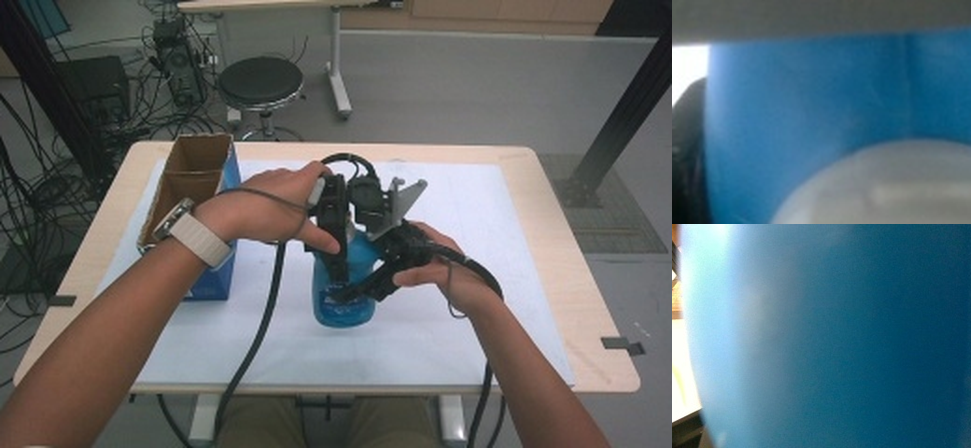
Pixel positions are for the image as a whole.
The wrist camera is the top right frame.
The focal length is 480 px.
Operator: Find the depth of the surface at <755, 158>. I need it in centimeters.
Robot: The camera is separated from the surface at <755, 158> by 7.3 centimeters.
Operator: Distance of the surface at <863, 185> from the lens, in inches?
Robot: The surface at <863, 185> is at a depth of 2.4 inches.
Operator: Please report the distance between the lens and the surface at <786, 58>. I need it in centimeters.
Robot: The surface at <786, 58> sits 6.8 centimeters from the camera.
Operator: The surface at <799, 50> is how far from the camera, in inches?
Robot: Along the camera's viewing axis, the surface at <799, 50> is 2.6 inches out.
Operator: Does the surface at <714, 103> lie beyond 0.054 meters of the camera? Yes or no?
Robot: Yes
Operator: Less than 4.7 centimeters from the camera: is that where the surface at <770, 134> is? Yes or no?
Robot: No
